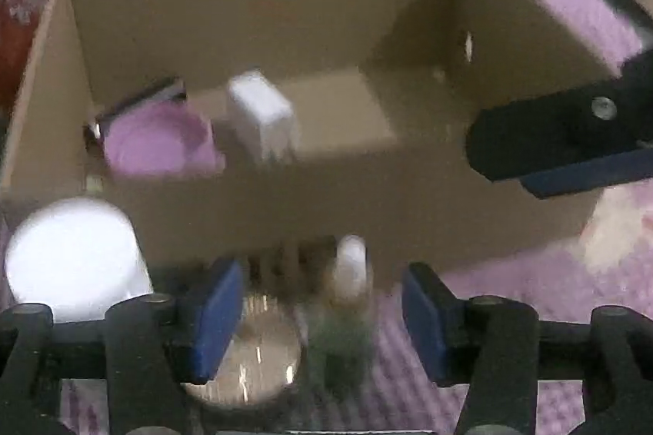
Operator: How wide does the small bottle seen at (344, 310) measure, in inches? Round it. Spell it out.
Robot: one inch
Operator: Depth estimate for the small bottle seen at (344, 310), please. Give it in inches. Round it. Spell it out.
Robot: eight inches
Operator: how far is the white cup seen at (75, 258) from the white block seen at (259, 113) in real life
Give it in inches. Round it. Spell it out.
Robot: seven inches
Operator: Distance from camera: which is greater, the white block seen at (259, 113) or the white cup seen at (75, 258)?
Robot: the white block
